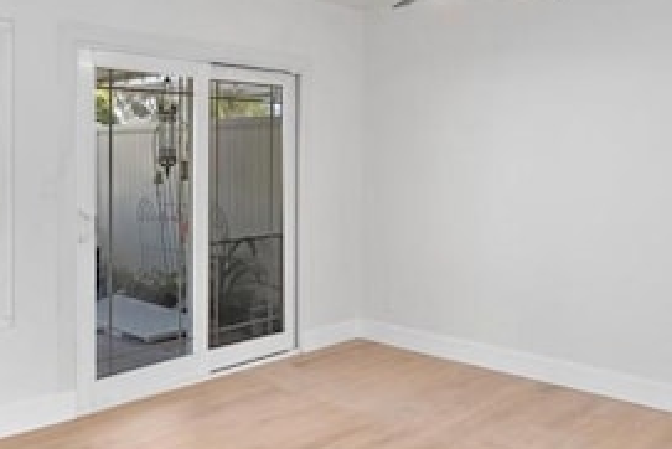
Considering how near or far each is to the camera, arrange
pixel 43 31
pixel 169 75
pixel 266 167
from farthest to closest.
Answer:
1. pixel 266 167
2. pixel 169 75
3. pixel 43 31

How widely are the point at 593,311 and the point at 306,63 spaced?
2.59m

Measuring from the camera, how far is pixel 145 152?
4519 millimetres

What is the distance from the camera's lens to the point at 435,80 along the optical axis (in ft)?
17.9

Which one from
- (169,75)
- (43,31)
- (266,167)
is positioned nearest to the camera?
(43,31)

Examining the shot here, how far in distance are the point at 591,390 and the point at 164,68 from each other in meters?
3.35

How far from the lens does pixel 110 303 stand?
440 centimetres

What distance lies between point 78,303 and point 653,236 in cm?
338

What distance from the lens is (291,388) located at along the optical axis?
4800 millimetres

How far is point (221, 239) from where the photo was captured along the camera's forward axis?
5101 mm

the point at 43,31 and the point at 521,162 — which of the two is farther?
the point at 521,162

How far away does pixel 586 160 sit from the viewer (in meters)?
4.76

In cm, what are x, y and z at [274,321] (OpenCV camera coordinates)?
(-48, 70, 553)

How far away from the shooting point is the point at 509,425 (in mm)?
4242

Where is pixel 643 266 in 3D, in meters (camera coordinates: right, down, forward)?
(1.81, 0.23, 4.60)

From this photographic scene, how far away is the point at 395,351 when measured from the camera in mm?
5708

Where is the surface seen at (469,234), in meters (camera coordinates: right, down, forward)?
(0.93, 0.05, 5.35)

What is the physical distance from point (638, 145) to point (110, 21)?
3.23 meters

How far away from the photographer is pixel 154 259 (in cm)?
464

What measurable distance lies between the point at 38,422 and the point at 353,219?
9.51 feet

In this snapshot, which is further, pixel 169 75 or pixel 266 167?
pixel 266 167

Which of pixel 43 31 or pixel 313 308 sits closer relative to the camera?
pixel 43 31

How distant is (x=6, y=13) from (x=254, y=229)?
233cm
